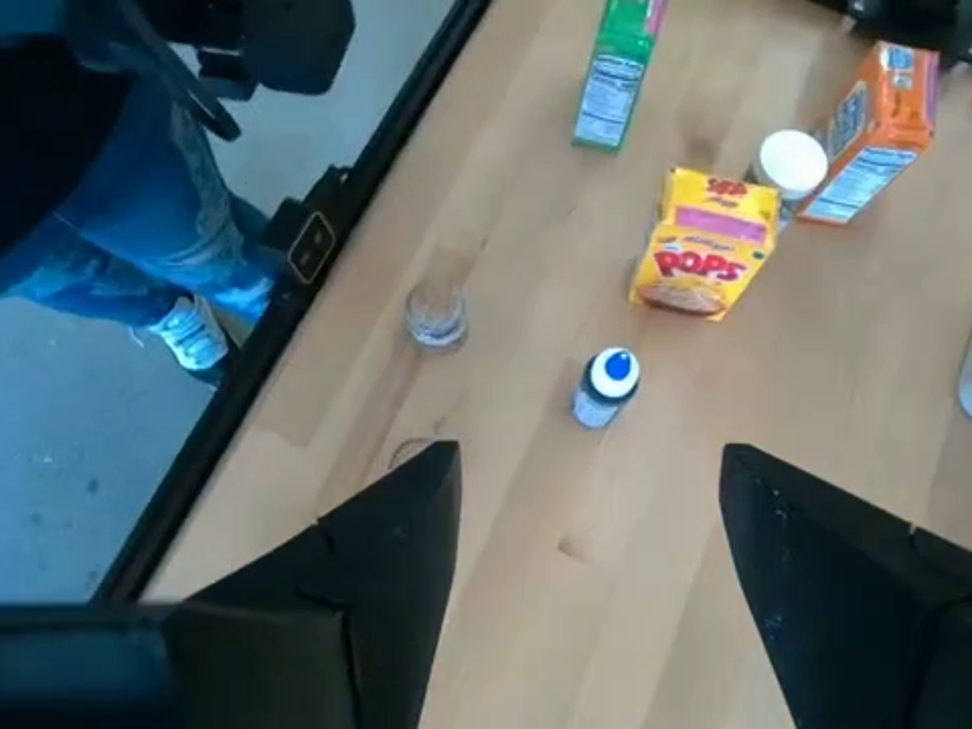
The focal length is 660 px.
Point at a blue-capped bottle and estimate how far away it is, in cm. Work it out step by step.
Position in the image: (612, 373)
Edges: (586, 371), (625, 404)
Size in pixels = sqrt((625 - 586)^2 + (404 - 371)^2) = 51 px
Real size ≈ 3.1 cm
Distance from the camera = focal length * real size / size in pixels = 660 * 3.1 / 51 = 40.1 cm
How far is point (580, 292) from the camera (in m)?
0.505
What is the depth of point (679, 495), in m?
0.464
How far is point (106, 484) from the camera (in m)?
1.228
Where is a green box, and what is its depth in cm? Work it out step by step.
Position in the image: (608, 67)
Edges: (589, 63), (642, 78)
Size in pixels = sqrt((642 - 589)^2 + (78 - 63)^2) = 55 px
Real size ≈ 3.8 cm
Distance from the camera = focal length * real size / size in pixels = 660 * 3.8 / 55 = 45.6 cm
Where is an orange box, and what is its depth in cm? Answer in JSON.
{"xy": [873, 132], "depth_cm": 42.5}
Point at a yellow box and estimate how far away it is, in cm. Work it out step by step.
Position in the image: (711, 244)
Edges: (651, 233), (764, 259)
Size in pixels = sqrt((764 - 651)^2 + (259 - 233)^2) = 116 px
Real size ≈ 7.1 cm
Distance from the camera = focal length * real size / size in pixels = 660 * 7.1 / 116 = 40.4 cm
